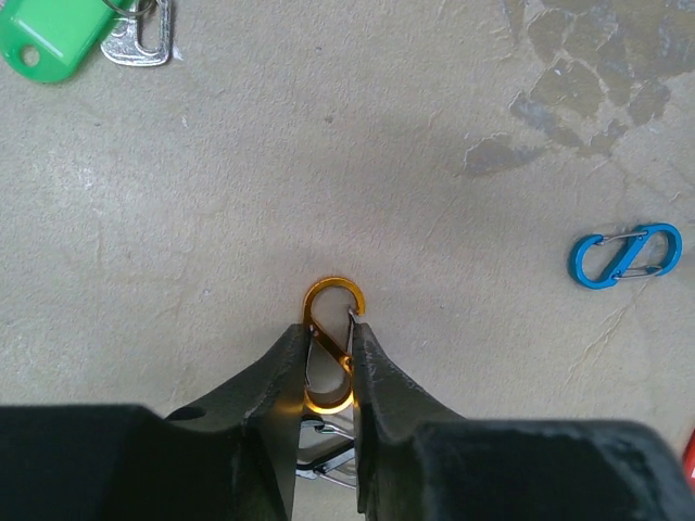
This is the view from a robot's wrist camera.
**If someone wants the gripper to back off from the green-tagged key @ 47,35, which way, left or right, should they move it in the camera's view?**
right

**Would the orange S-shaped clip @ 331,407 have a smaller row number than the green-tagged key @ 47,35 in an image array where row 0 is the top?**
no

